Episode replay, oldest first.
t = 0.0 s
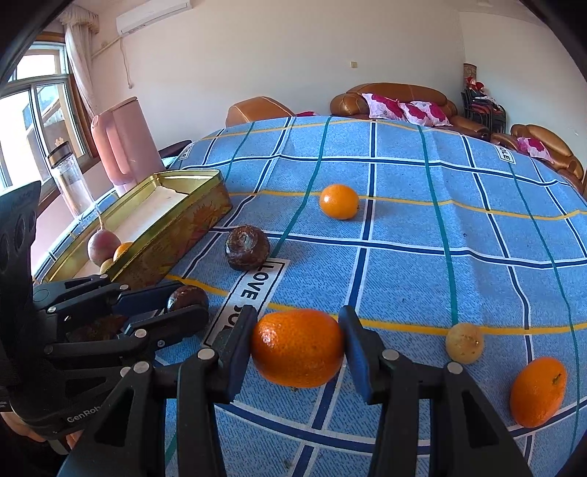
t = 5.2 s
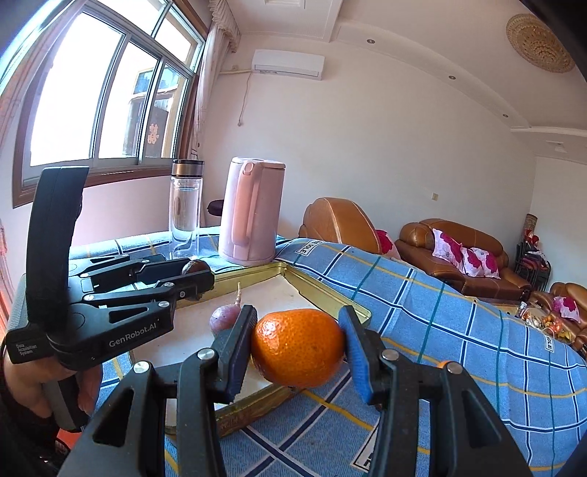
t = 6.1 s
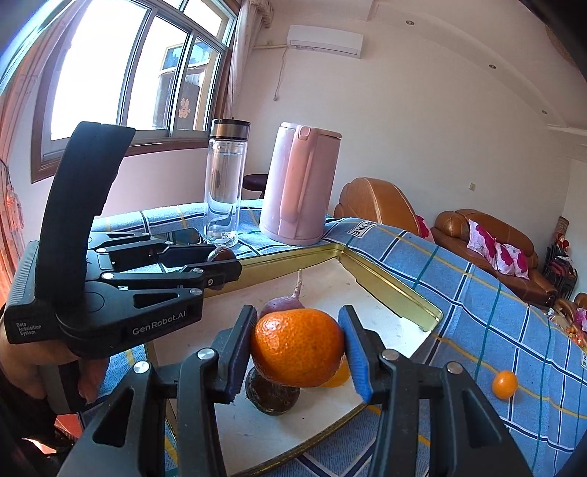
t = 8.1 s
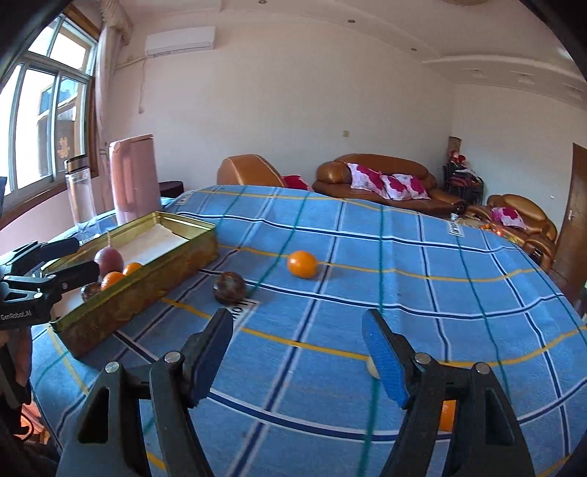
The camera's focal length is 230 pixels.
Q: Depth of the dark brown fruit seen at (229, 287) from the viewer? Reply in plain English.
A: The camera is 24.5 cm from the dark brown fruit seen at (229, 287).
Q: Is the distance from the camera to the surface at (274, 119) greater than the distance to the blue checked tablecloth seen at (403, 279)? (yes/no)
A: yes
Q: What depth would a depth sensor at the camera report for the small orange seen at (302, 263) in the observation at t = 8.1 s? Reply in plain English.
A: I'd estimate 29.3 cm.
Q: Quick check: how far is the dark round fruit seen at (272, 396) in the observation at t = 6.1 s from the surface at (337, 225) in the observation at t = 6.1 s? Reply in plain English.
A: The distance is about 41.7 cm.
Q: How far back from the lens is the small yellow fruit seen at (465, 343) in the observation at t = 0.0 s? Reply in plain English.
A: The camera is 9.6 cm from the small yellow fruit seen at (465, 343) in the observation at t = 0.0 s.
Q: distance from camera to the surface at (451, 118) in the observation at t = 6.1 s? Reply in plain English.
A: Approximately 177.7 cm.
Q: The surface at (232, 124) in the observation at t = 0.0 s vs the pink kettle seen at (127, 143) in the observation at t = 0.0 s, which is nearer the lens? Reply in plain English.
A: Pretty sure it's the pink kettle seen at (127, 143) in the observation at t = 0.0 s.
